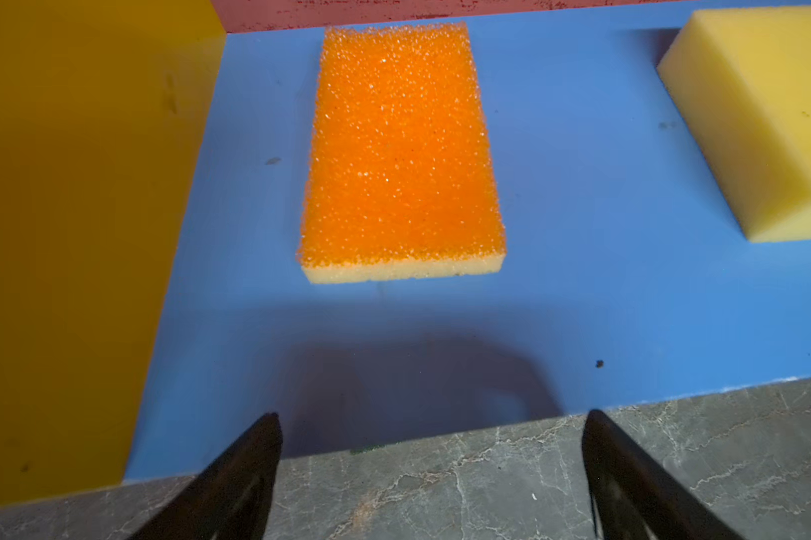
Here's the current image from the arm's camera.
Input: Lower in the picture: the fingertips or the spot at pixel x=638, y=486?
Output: the spot at pixel x=638, y=486
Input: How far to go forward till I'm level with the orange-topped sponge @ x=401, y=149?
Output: 65 millimeters
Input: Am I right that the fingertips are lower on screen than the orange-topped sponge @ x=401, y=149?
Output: yes
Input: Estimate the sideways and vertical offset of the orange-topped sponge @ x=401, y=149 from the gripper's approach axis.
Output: 10 millimeters to the left, 59 millimeters up
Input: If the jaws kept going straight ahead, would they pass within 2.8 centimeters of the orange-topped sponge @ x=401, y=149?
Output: no
